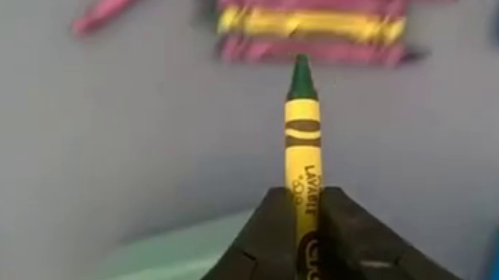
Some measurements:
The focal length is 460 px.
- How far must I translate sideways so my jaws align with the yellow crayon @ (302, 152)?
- For the fingers to line up with the yellow crayon @ (302, 152), the hand should shift 3 millimetres left.
